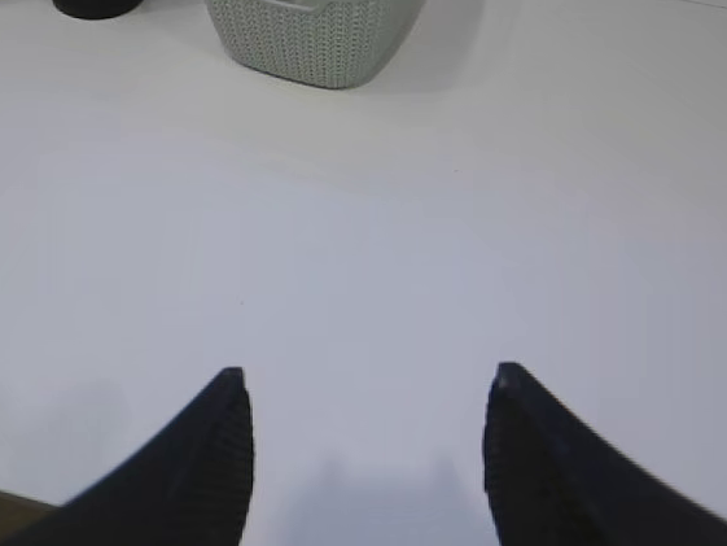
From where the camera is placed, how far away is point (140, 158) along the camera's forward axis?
0.449 metres

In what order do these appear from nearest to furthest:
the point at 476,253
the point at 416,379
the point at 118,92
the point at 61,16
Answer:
the point at 416,379 < the point at 476,253 < the point at 118,92 < the point at 61,16

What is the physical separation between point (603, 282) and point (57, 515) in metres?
0.385

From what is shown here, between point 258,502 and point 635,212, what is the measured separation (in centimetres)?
31.4

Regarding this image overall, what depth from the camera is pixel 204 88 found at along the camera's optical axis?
495 millimetres

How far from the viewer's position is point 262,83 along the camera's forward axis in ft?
1.649

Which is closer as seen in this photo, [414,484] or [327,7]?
[414,484]

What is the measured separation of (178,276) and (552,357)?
0.758 ft

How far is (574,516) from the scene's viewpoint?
7.7 centimetres

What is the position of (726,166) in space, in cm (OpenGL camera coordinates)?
(27.2, 8.0, -47.4)

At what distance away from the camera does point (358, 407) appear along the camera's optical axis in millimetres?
352

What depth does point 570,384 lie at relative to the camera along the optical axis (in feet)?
1.203

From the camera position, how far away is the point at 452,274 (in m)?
0.406

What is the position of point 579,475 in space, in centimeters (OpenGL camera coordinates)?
(2.7, -2.5, -8.1)

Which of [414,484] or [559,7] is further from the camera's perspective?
[559,7]

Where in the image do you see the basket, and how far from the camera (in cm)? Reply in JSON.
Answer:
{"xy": [318, 34], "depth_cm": 45.0}

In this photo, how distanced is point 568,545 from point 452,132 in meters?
0.428

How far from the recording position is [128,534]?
70 millimetres
